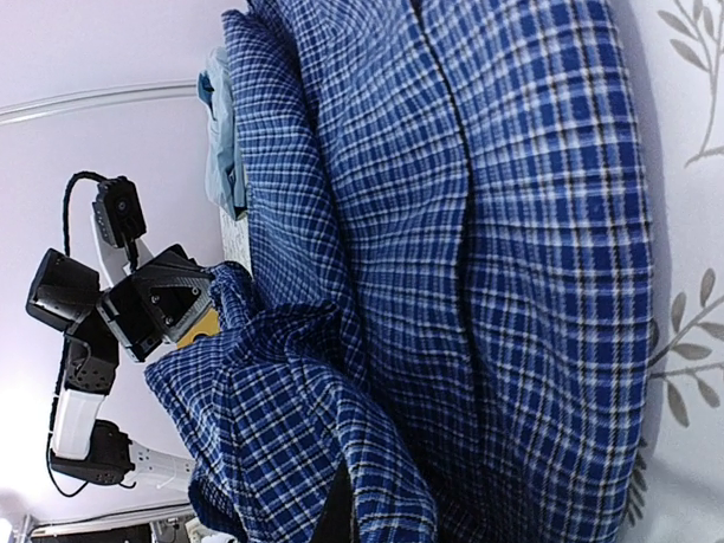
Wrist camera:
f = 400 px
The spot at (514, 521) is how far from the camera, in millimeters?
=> 97 mm from the camera.
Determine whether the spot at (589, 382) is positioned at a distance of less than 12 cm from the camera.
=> yes
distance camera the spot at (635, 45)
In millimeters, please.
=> Estimated at 59 mm.
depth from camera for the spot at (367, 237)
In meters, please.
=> Around 0.148 m.
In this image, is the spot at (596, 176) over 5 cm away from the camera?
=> yes
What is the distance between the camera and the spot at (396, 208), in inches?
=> 5.1 in from the camera.
